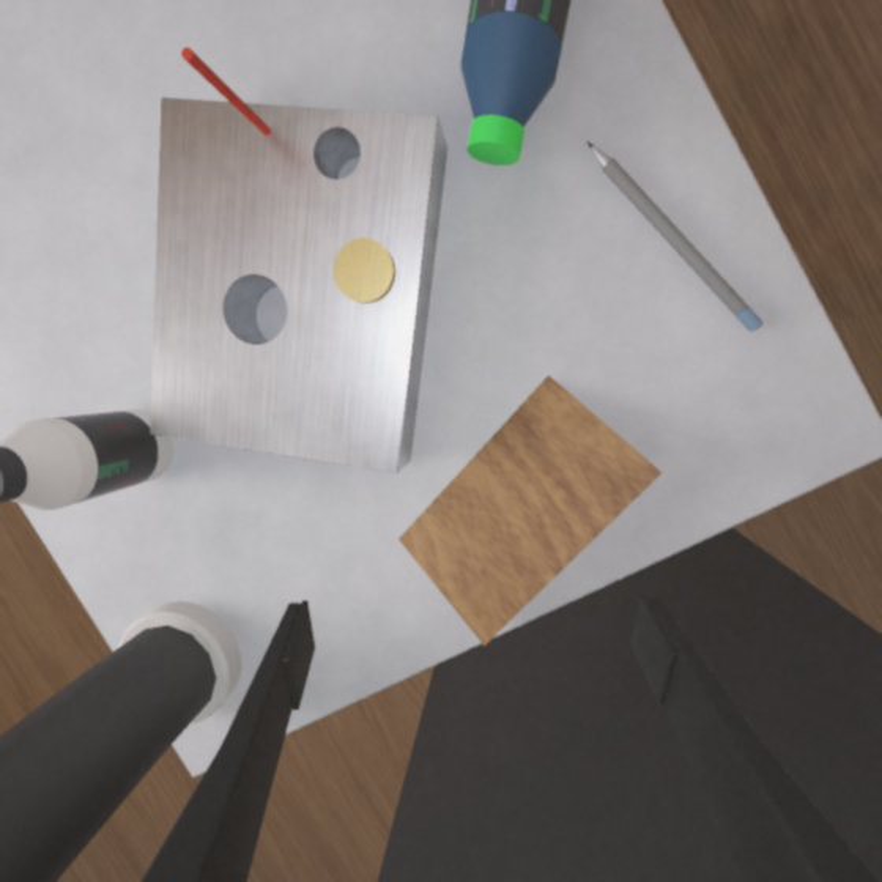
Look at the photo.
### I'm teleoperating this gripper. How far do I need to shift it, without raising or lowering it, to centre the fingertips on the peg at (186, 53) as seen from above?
~24 centimeters

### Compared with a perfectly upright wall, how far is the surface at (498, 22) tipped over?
~76 deg

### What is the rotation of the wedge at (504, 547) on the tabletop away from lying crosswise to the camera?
~49 deg

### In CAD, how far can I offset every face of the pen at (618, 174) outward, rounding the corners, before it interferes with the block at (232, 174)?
~8 centimeters

